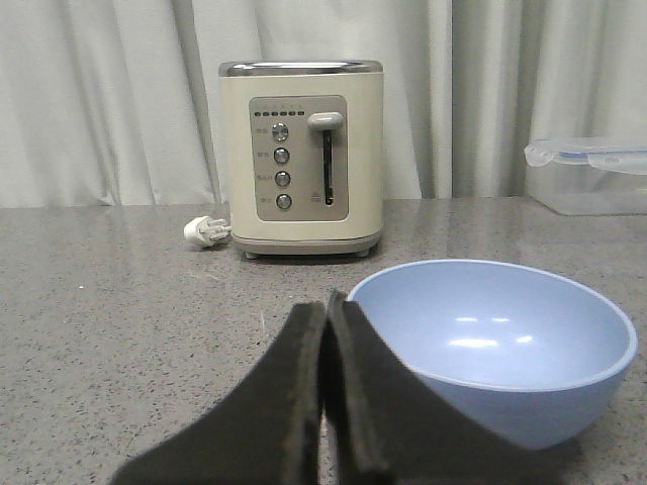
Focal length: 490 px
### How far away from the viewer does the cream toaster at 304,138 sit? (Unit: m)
0.425m

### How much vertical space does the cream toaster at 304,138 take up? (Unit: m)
0.175m

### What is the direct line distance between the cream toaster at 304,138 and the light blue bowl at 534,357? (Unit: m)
0.246m

